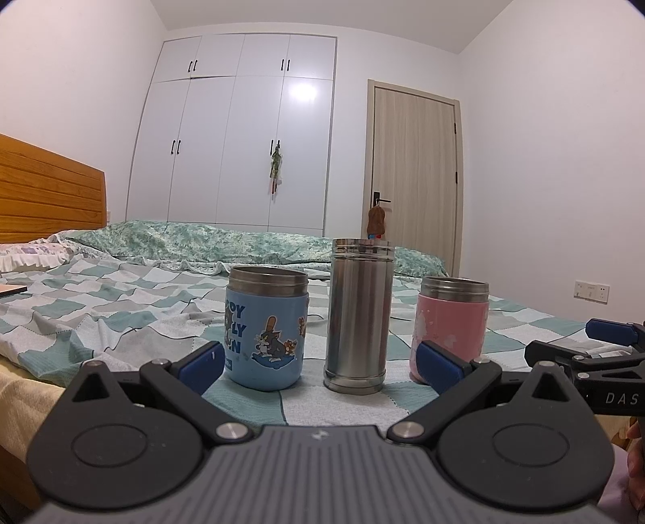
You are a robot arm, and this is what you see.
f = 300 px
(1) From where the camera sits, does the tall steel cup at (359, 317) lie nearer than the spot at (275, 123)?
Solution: Yes.
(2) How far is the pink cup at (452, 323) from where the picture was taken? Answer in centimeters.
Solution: Around 28 cm.
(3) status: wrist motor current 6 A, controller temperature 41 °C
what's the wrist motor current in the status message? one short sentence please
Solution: the wrist motor current is 6 A.
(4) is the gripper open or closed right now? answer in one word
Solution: open
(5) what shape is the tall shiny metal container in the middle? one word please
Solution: cylinder
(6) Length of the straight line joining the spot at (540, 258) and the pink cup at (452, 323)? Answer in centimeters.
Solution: Around 181 cm.
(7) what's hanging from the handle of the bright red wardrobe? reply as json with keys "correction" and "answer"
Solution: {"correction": "the wardrobe is white, not bright red", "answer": "a green decoration with a reddish tassel"}
